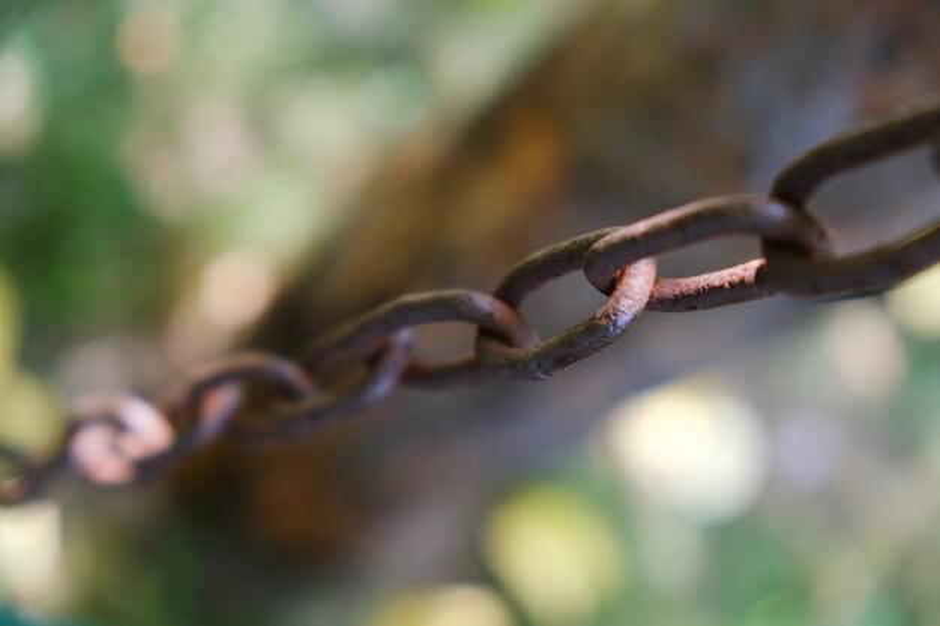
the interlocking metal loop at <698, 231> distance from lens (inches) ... 7.7
